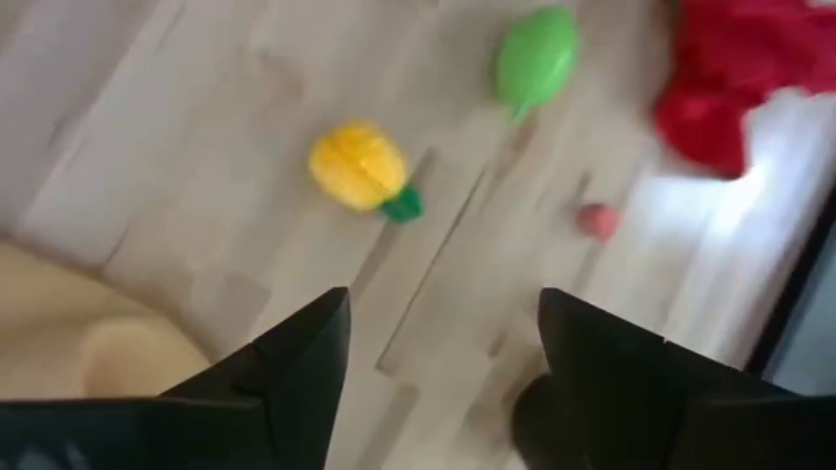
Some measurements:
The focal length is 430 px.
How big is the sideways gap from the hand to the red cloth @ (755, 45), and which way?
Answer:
Right 237 millimetres.
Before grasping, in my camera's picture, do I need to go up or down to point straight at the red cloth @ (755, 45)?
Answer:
Up.
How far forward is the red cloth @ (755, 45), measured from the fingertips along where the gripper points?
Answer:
About 240 millimetres.
